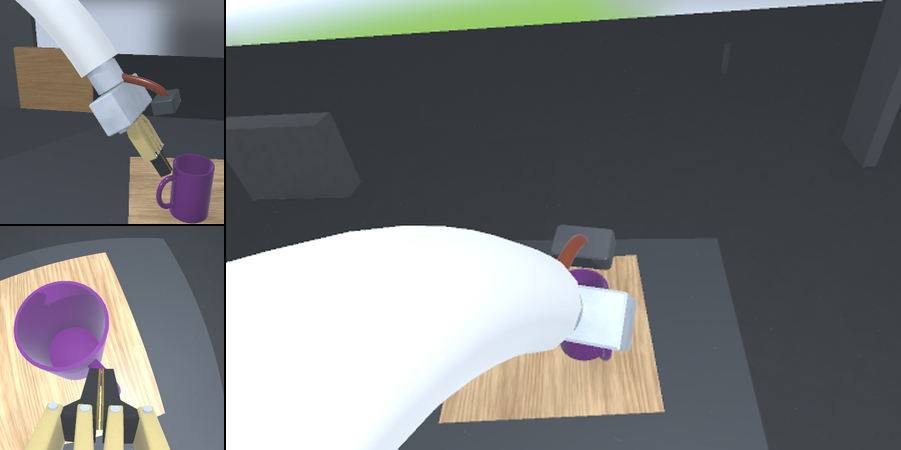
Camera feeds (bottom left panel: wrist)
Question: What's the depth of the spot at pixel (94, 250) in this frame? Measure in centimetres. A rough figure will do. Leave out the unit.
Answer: 28

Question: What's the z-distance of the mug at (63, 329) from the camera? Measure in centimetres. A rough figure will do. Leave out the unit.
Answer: 22

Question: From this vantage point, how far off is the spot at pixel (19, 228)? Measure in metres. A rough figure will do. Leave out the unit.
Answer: 1.45

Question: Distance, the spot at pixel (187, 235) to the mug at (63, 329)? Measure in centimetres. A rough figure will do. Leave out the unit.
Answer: 215

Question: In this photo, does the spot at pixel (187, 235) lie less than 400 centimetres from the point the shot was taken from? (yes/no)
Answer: yes

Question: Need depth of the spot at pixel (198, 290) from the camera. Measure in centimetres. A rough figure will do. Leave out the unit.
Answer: 137

